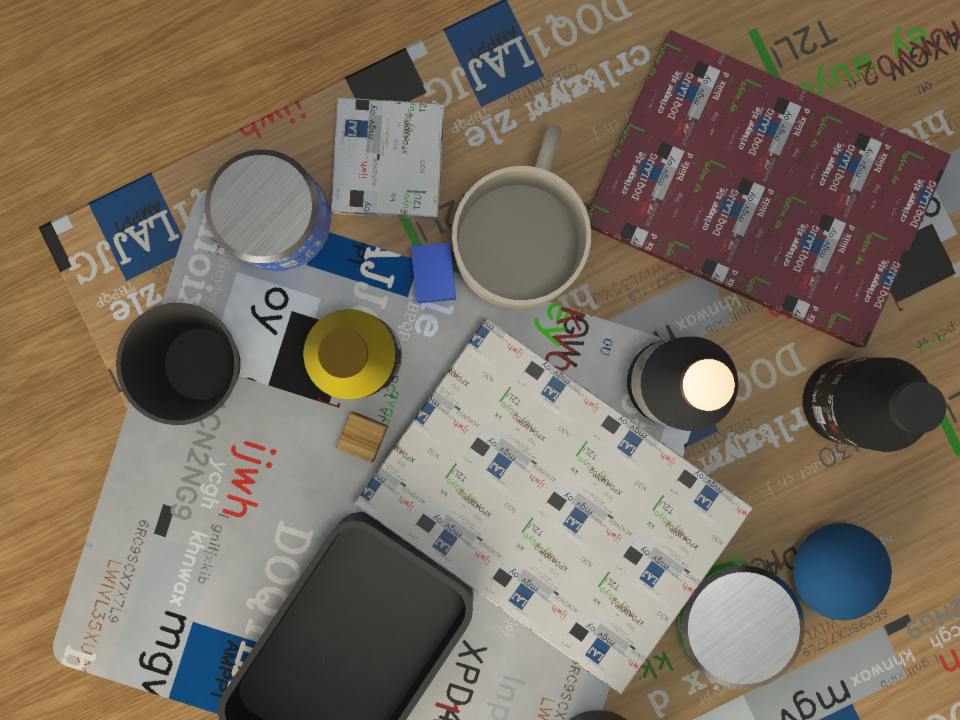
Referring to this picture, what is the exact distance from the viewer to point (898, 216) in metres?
1.316

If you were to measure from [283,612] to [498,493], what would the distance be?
164 millimetres

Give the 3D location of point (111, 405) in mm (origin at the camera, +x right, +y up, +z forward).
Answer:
(-386, -48, 1999)

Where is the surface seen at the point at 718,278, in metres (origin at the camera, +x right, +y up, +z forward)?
(0.165, 0.056, 1.316)

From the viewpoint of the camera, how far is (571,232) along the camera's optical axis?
1340 millimetres

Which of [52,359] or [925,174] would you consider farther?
[52,359]

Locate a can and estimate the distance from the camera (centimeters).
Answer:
(267, 210), 123.4 centimeters

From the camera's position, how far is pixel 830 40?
1345 mm

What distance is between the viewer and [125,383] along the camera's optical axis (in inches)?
48.88

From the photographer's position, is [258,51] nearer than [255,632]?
No

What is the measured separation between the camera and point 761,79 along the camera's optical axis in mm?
1316

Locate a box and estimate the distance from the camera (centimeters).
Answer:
(553, 505), 128.7 centimeters

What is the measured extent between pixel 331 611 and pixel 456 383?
0.191 metres

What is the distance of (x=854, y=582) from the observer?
1.277 metres

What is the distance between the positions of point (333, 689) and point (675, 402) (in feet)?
1.138

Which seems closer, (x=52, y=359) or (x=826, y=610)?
(x=826, y=610)

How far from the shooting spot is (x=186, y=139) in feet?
6.562

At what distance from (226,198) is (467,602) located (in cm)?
30.9

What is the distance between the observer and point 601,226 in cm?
131.6
